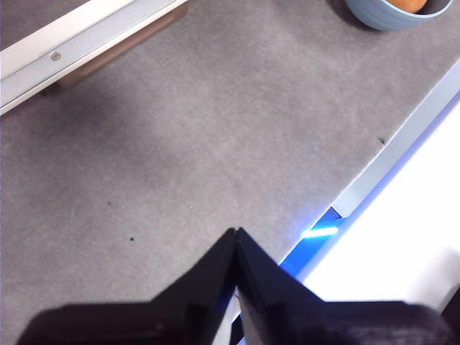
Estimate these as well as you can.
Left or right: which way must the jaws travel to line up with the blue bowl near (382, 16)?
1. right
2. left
1
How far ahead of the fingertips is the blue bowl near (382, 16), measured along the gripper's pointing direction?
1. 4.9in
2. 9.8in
2
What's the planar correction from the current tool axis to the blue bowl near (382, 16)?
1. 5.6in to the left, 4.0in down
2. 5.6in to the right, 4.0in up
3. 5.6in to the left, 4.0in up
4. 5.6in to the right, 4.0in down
2
